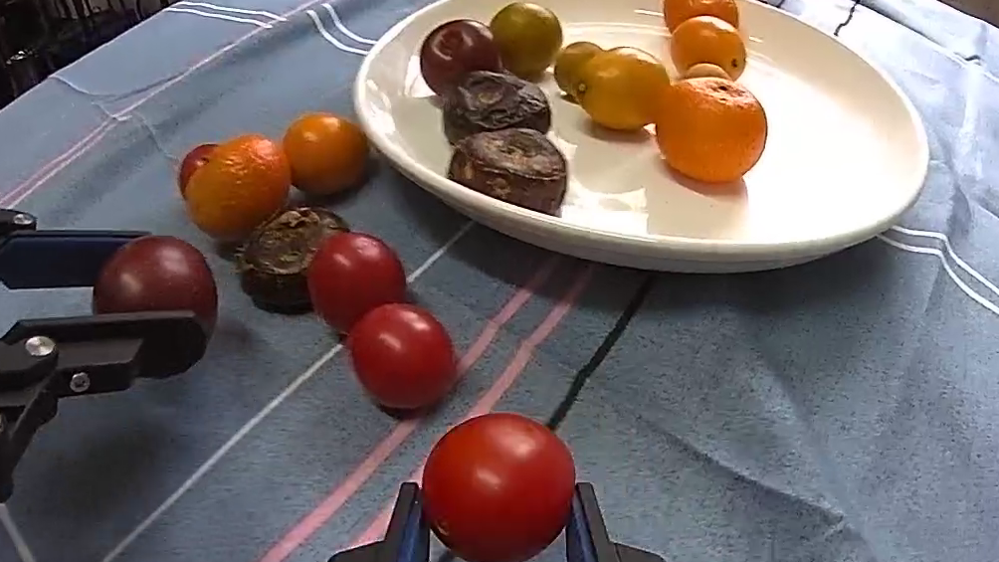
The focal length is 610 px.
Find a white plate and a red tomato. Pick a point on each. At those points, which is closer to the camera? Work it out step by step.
White plate: at (840, 170), depth: about 22.7 cm
Red tomato: at (497, 479), depth: about 10.6 cm
Comparison: 10.6 < 22.7
Closer to the camera: red tomato
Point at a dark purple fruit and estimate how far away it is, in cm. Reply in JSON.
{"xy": [458, 49], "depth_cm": 24.4}
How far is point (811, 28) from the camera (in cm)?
27.5
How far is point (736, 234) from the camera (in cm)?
20.7
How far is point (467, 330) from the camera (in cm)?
19.3
